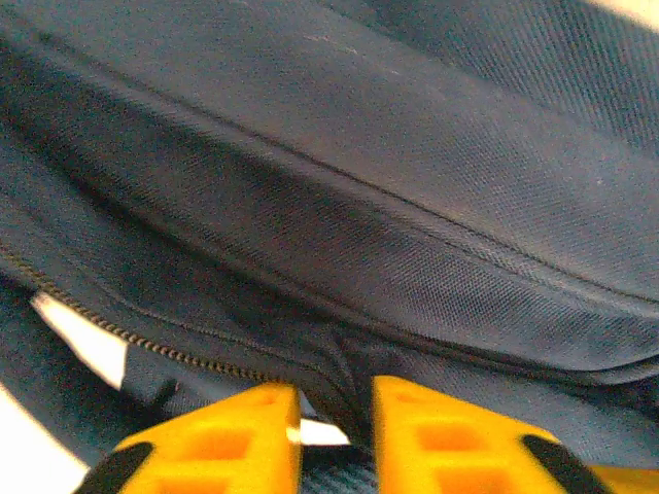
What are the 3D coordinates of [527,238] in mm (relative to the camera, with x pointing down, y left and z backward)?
(-2, -48, -98)

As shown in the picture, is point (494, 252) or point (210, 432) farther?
point (494, 252)

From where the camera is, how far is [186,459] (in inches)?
2.39

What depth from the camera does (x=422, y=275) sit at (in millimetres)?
101

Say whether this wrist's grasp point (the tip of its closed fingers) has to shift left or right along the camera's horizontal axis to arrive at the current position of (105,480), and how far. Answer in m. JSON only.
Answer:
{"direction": "left", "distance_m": 0.032}

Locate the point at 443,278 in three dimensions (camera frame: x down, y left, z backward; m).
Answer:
(0.008, -0.028, -0.101)

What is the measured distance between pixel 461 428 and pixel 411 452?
15 mm

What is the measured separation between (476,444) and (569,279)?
0.055 m

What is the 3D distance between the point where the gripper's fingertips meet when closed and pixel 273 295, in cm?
3.1

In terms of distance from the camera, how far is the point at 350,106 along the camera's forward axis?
0.302 ft

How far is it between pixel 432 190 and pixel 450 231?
1.1cm

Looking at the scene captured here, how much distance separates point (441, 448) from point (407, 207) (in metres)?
0.051

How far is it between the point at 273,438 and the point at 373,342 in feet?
0.164

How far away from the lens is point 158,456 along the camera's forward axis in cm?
6.0

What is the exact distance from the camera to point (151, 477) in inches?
2.19

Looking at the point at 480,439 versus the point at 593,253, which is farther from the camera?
the point at 593,253

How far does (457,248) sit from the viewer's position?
97 millimetres

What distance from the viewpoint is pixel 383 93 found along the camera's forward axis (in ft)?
0.302

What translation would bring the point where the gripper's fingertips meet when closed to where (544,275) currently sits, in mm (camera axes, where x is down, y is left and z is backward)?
(-28, -52, -7)

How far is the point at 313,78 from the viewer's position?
0.092 metres

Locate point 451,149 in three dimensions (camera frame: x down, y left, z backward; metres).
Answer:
(-0.022, -0.028, -0.093)

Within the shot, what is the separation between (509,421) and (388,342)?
45mm

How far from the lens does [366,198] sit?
9.5 cm

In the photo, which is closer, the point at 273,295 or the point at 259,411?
the point at 259,411
